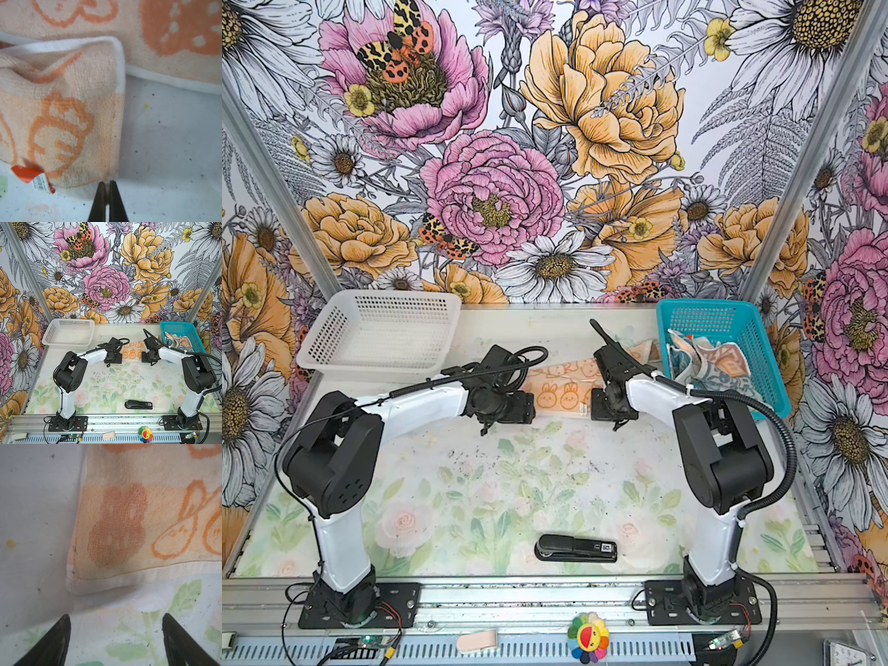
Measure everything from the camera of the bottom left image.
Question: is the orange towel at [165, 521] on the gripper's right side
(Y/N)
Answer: Y

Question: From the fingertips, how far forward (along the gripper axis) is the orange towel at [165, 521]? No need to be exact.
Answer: roughly 4 cm

